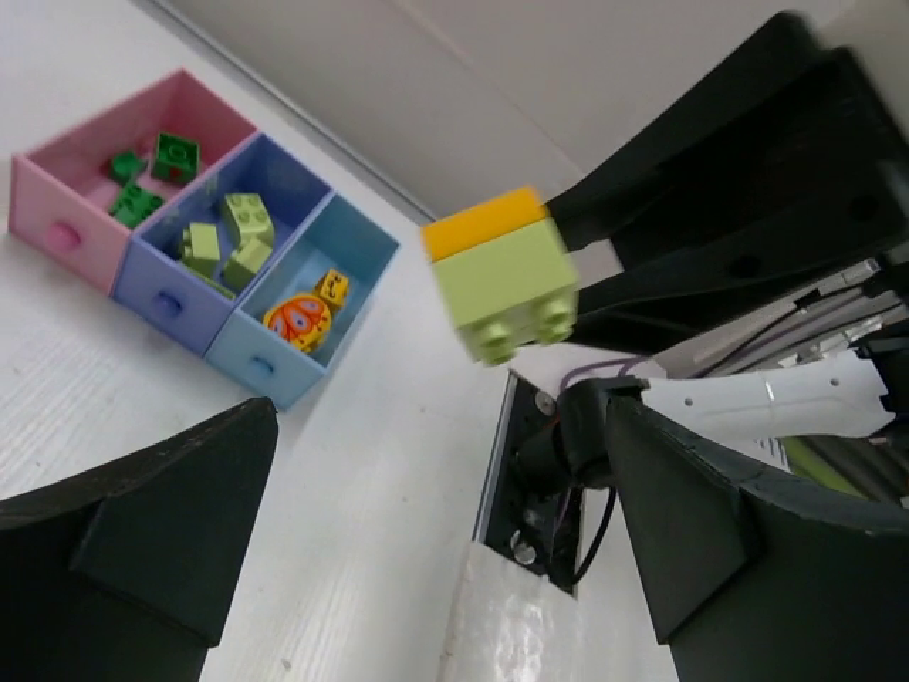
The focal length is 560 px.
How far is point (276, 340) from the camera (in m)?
0.37
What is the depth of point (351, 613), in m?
0.39
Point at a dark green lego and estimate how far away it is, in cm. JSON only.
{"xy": [175, 164], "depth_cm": 44.4}
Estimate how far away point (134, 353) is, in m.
0.39
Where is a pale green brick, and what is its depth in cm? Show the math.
Location: (509, 287)
Endpoints: (451, 319), (576, 271)
Size in pixels = √((576 − 451)² + (319 − 271)²) = 134 px
True size ≈ 3.2 cm
Depth = focal length × true size ÷ size in pixels = 560 × 3.2 ÷ 134 = 13.4 cm
